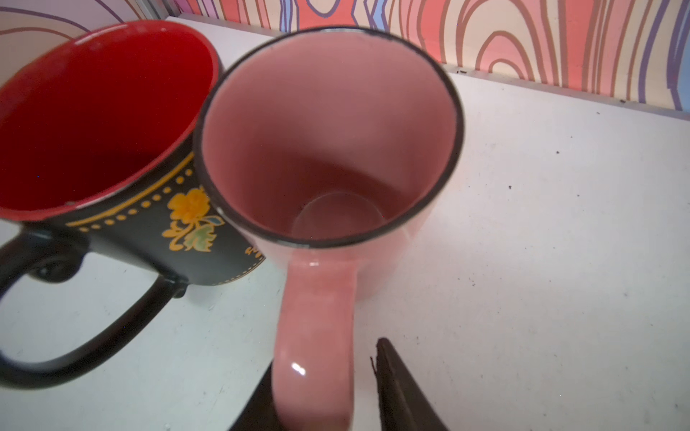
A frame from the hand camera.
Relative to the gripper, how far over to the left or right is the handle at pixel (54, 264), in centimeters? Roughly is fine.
Left 11 cm.
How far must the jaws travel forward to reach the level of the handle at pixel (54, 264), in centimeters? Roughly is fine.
1 cm.
